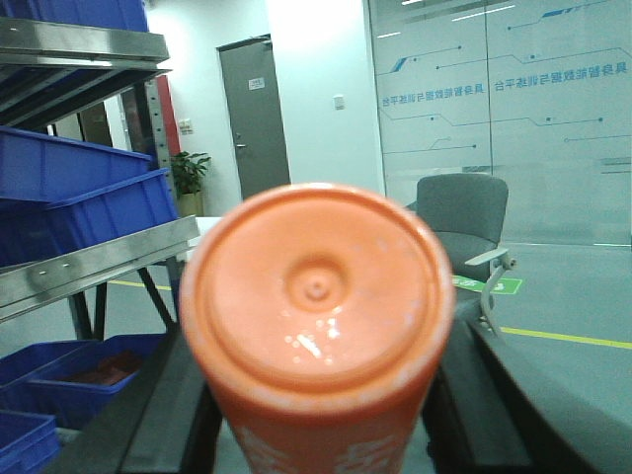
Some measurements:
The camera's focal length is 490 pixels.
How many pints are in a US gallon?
Eight pints

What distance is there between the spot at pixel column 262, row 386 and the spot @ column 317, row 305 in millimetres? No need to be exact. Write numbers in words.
Fifteen millimetres.

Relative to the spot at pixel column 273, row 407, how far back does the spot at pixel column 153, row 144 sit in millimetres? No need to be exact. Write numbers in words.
One thousand four hundred eighteen millimetres.

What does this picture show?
A rounded orange object, possibly a bottle with a cap, fills the foreground between dark gripper fingers, with a chair, a door, a plant, glass panels and a metal rack of blue bins in the room behind it.

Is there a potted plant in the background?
Yes, a green potted plant stands near the door.

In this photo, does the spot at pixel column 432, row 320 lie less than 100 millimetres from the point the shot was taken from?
Yep.

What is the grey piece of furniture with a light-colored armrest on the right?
It is a chair.

